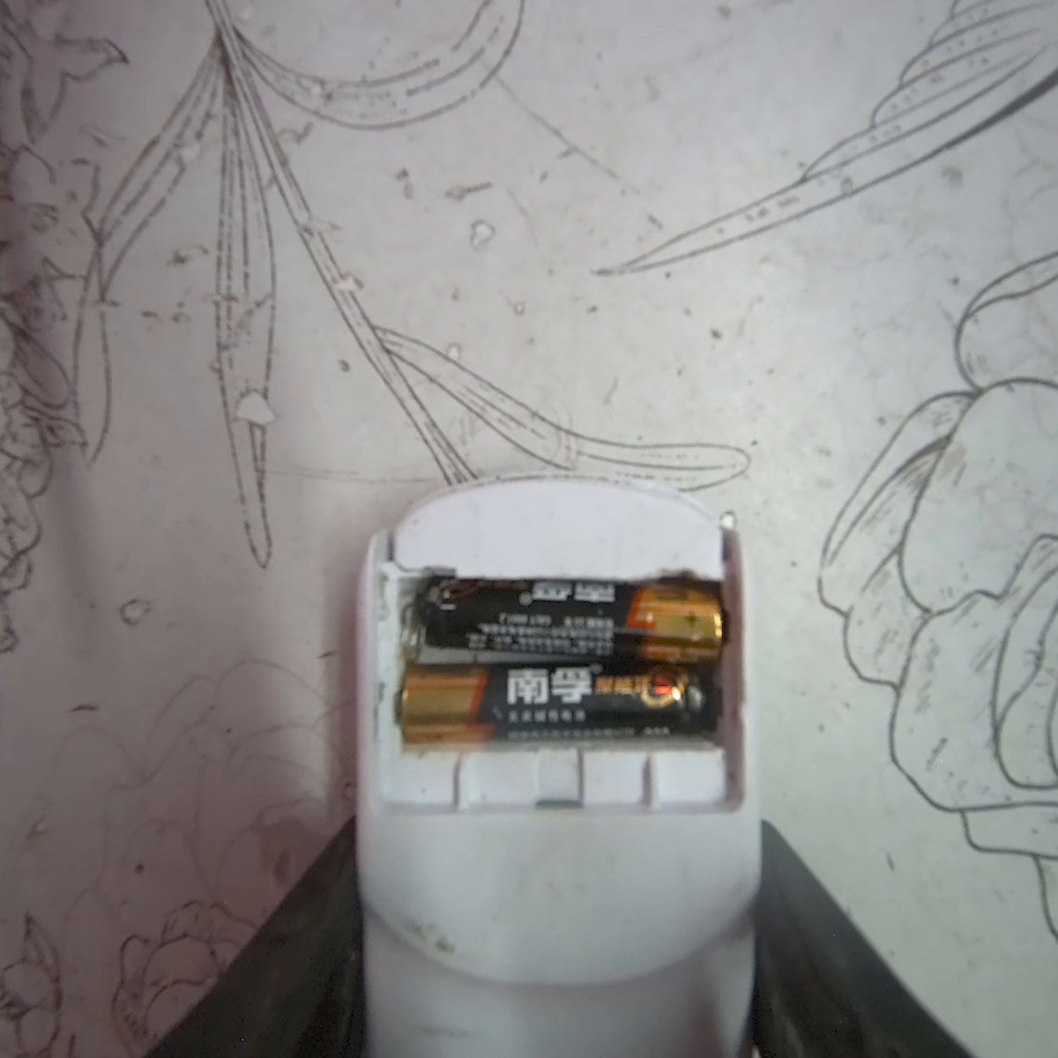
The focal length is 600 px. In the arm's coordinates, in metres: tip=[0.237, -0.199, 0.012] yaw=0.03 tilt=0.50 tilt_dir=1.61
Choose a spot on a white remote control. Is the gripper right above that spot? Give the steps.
White remote control: at (557, 880)
Where the gripper would land: (553, 860)
Offset right in the image ~ 0.000 m
Offset up in the image ~ 0.006 m (as if seen from straight overhead; perspective puts the point's pixel below the landing spot)
Image right, in the arm's axes = (cos(yaw), sin(yaw)) = (cos(0.03), sin(0.03)) = (1.000, 0.030)
Image up, in the arm's axes = (-sin(yaw), cos(yaw)) = (-0.030, 1.000)
Move = offset right * image right + offset up * image up = 0.000 * (1.000, 0.030) + 0.006 * (-0.030, 1.000) = (0.000, 0.006) m
Goal = tip + move = (0.237, -0.199) + (0.000, 0.006) = (0.237, -0.193) m
Distance to move = sqrt(0.000**2 + 0.006**2) = 0.006 m
Lined up (within 0.02 m)? 0.006 < 0.02, so yes
